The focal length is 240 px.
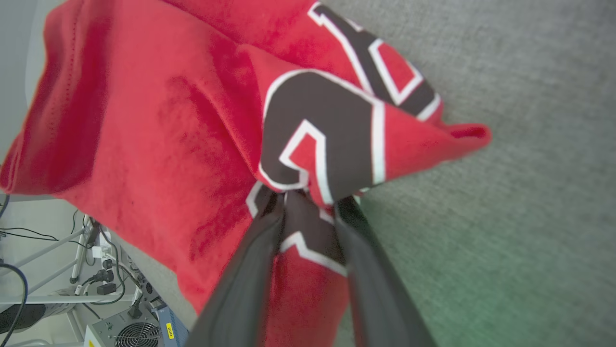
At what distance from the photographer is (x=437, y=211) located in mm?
79

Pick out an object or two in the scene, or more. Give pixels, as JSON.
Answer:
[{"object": "black number", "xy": [327, 130]}, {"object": "fan-fronted box", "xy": [124, 332]}]

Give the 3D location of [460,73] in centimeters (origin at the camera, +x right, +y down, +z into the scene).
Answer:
(4.9, -3.0, 7.4)

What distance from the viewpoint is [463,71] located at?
0.073m

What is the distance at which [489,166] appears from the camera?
0.229 ft

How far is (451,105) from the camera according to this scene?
7.5 cm

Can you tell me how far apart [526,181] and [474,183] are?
13 millimetres

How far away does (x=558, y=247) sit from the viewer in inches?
2.45

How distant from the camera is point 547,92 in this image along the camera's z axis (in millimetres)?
62

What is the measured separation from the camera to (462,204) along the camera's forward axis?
74 mm

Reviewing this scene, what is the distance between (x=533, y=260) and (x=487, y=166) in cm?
3.0

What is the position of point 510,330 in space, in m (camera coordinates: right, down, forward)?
(0.064, 0.051, 0.068)

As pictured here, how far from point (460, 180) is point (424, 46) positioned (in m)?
0.046

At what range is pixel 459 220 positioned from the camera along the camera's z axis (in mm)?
75

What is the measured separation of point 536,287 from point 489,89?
2.38 inches
